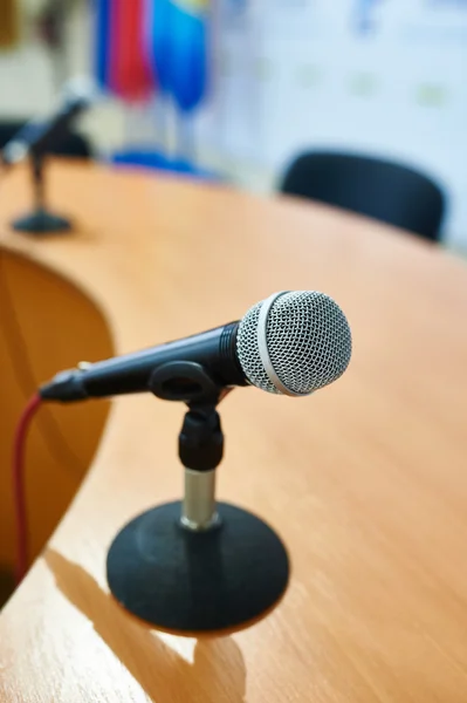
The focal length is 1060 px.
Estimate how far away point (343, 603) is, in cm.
61.9
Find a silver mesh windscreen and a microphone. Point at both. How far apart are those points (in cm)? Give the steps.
Silver mesh windscreen: at (295, 343), depth ≈ 51.7 cm
Microphone: at (233, 354), depth ≈ 54.1 cm
Gap across the image ≈ 3.1 cm
Depth gap = 54.1 − 51.7 = 2.4 cm
Distance = √(gap across the image² + depth gap²) = √(3.1² + 2.4²) = 3.9 cm
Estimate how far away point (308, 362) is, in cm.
51.9
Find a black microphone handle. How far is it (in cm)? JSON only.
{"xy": [148, 362], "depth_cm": 57.8}
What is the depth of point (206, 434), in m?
0.588
